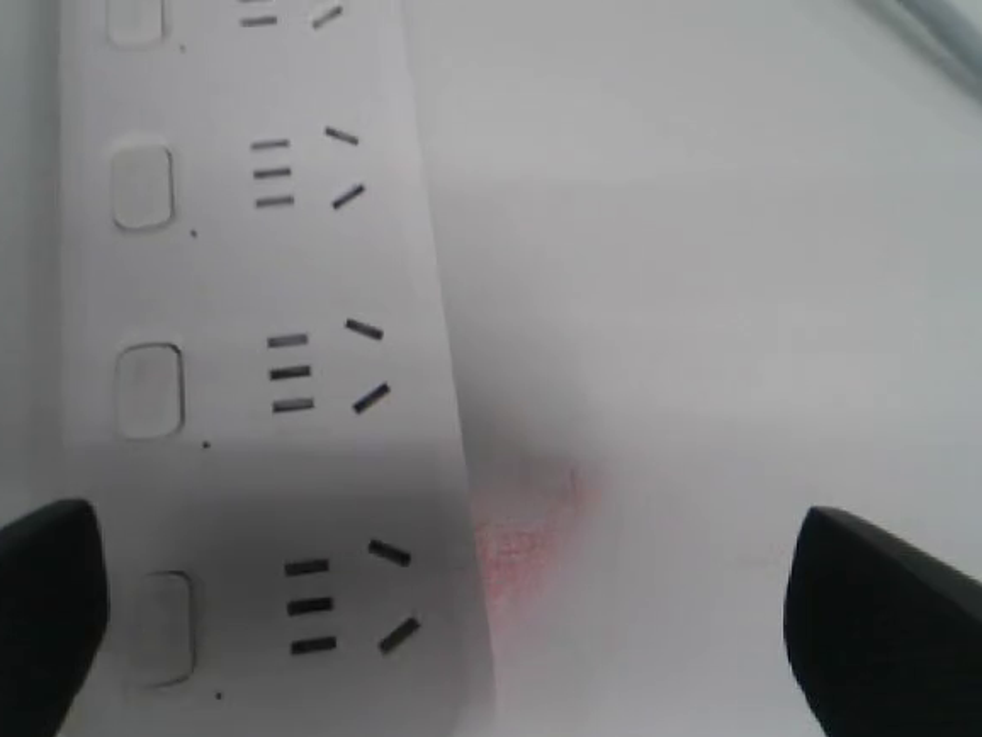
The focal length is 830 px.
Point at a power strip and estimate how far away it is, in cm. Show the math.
Position in the image: (338, 511)
Edge pixels: (61, 408), (455, 403)
Apparent size = sqrt((455 - 61)^2 + (408 - 403)^2) = 394 px
Real size: about 7.3 cm
Depth = focal length * real size / apparent size = 830 * 7.3 / 394 = 15.4 cm
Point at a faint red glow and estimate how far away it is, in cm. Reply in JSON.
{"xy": [524, 535], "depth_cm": 18.2}
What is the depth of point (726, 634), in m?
0.178
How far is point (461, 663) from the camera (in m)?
0.146
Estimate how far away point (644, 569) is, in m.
0.181
